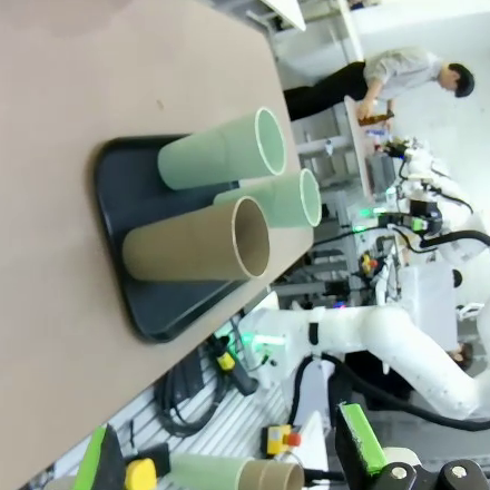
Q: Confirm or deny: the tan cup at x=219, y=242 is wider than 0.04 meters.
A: yes
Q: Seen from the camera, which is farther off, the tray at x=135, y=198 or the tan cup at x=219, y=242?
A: tray
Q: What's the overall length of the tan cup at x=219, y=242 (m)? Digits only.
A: 0.168
